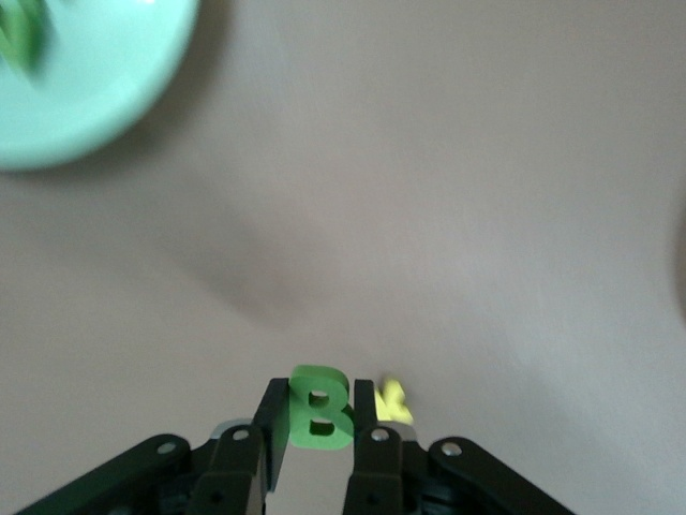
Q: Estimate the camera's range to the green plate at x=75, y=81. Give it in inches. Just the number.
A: 8.0
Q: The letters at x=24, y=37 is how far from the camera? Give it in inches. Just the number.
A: 7.7
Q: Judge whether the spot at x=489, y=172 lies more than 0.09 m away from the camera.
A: Yes.
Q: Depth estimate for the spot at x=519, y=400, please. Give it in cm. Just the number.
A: 24.8
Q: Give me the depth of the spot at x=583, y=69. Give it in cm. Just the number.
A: 21.3
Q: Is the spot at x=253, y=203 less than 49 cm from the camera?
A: Yes.
